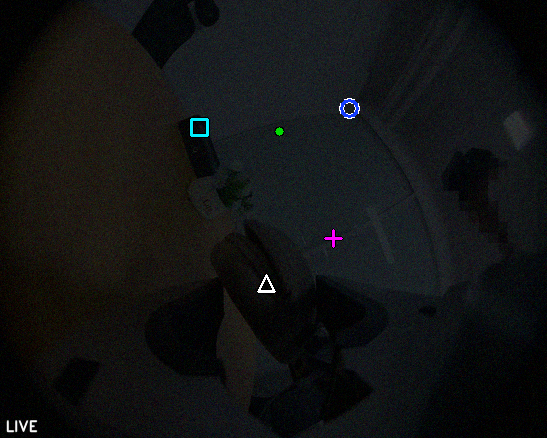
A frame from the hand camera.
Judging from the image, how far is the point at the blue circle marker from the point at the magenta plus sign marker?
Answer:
Straight-line distance, the point at the blue circle marker to the point at the magenta plus sign marker: 155.9 cm.
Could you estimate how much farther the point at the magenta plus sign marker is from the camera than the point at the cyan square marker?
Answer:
From the viewpoint, the point at the magenta plus sign marker is farther than the point at the cyan square marker by approximately 45.9 cm.
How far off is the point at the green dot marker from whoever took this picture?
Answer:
The estimated depth of the point at the green dot marker from the camera is 102.2 cm.
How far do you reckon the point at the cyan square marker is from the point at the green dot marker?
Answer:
The Euclidean distance from the point at the cyan square marker to the point at the green dot marker measures 86.7 cm.
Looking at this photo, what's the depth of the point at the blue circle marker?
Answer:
The point at the blue circle marker is at a depth of 112.9 cm.
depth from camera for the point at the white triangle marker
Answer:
The range from the camera to the point at the white triangle marker is 8.2 cm.
